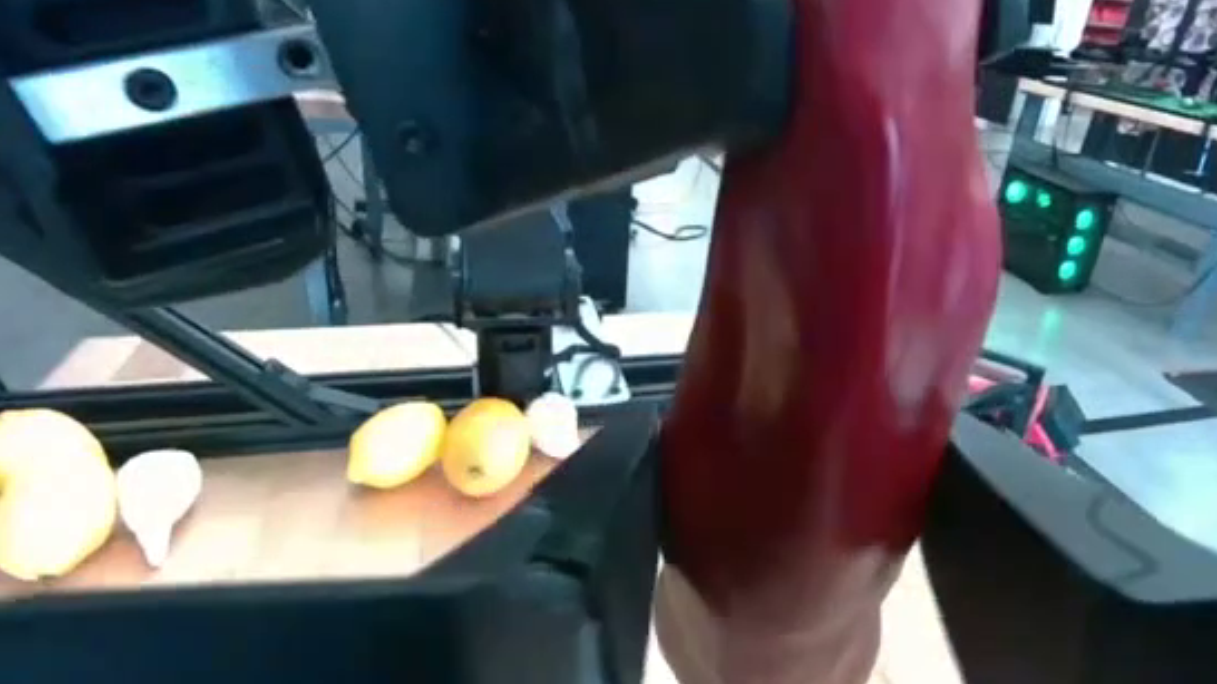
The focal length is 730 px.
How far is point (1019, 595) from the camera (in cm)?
7.2
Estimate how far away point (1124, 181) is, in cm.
319.5
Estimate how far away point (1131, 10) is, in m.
3.68
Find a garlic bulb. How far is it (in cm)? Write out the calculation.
Position in the image: (159, 477)
Opposite edges: (159, 451), (159, 564)
Apparent span = 564 - 451 = 113 px
True span ≈ 6.5 cm
Depth = focal length * true span / apparent span = 730 * 6.5 / 113 = 42.0 cm
